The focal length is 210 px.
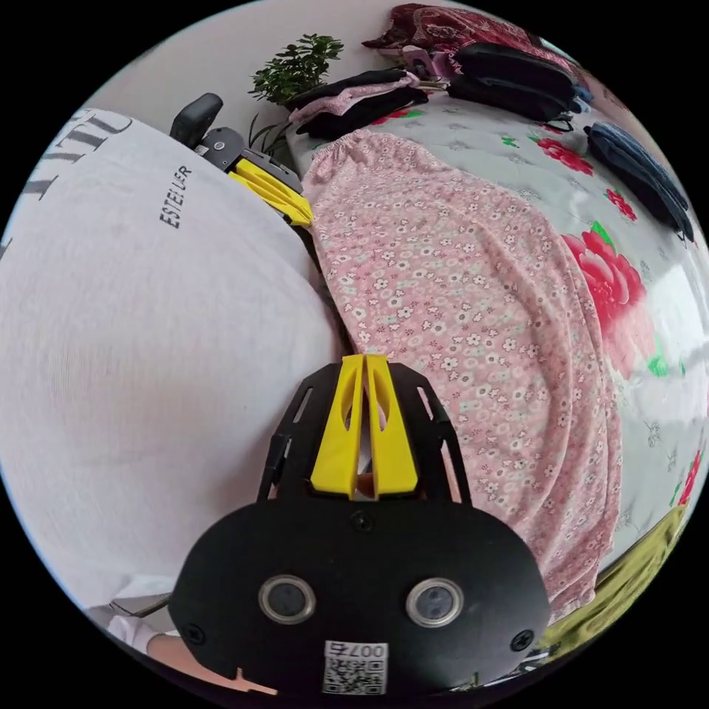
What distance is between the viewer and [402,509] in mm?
47

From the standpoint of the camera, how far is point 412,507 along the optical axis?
4.7cm

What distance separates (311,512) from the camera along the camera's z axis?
47mm
